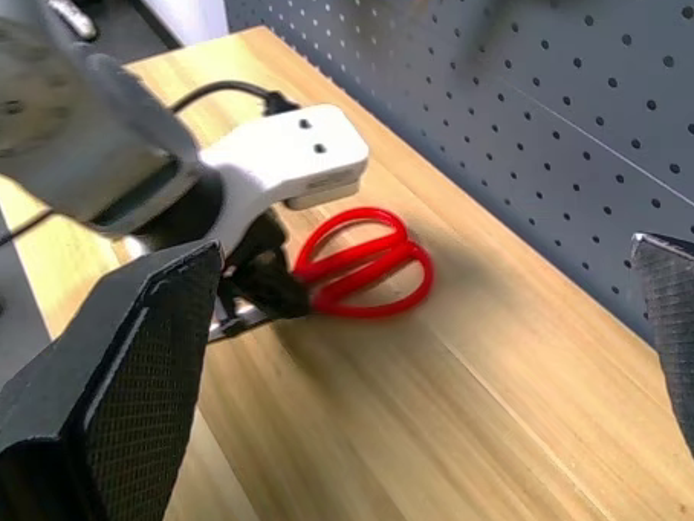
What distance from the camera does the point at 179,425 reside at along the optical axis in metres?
0.084

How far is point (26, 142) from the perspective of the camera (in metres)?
0.210

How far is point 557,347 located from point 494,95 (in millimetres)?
168

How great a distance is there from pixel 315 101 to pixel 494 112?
0.195 meters

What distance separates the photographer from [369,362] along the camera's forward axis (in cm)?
35.8

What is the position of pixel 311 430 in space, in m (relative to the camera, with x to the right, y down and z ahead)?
(-0.019, 0.090, 0.331)

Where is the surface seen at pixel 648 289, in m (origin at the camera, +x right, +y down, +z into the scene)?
(0.051, 0.005, 0.100)

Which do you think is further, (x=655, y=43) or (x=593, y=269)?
(x=593, y=269)

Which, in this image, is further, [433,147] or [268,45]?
[268,45]

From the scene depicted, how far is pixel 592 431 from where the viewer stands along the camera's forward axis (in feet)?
1.079

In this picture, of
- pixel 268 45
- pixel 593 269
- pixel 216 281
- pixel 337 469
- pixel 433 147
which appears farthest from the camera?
pixel 268 45

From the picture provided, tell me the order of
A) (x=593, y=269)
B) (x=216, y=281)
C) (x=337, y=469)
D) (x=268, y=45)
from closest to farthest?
(x=216, y=281)
(x=337, y=469)
(x=593, y=269)
(x=268, y=45)

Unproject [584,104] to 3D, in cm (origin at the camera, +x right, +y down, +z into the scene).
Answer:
(13.5, -8.9, 33.0)

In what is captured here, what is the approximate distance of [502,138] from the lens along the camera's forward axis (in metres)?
0.405

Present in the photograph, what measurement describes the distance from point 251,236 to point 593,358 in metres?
0.216

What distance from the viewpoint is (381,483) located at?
0.311 metres

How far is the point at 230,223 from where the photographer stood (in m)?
0.281

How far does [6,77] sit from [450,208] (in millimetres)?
318

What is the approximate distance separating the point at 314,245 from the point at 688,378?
33.9 centimetres

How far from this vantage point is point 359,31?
497 millimetres

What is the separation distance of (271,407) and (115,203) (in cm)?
14.6

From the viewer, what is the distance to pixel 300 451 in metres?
0.322

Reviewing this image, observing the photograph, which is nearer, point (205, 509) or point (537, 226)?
point (205, 509)
